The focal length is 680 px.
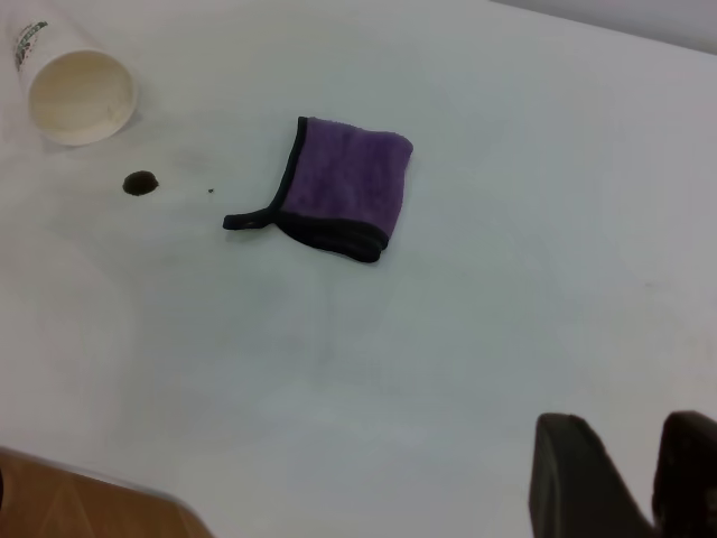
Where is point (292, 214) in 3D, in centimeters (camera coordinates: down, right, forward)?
(-4.9, -4.9, 55.7)

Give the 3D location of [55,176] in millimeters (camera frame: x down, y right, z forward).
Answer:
(-82, -247, 572)

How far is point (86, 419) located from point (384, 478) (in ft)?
0.675

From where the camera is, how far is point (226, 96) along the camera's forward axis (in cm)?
63.6

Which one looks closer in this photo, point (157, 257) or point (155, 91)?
point (157, 257)

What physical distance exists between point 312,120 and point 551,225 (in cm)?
22.9

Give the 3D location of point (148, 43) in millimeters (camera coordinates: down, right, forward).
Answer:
(-224, -197, 664)

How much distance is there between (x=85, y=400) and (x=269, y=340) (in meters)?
0.132

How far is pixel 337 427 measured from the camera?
0.476 m

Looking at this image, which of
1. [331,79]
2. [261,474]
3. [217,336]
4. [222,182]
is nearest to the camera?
[261,474]

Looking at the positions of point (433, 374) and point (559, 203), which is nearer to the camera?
point (433, 374)

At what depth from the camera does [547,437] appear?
0.115 meters

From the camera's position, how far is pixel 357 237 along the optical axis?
0.545m

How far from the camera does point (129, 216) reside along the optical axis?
1.827 feet

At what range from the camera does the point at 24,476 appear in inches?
17.82

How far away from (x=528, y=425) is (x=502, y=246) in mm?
155

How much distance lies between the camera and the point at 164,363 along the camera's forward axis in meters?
0.492

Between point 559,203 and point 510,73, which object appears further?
point 510,73

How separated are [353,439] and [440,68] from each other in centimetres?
38.9

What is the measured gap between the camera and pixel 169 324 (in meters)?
0.509

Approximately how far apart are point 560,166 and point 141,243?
0.372 metres

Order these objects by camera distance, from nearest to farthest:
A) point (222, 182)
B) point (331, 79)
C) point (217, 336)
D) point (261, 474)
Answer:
point (261, 474) < point (217, 336) < point (222, 182) < point (331, 79)

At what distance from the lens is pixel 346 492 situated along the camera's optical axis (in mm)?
453
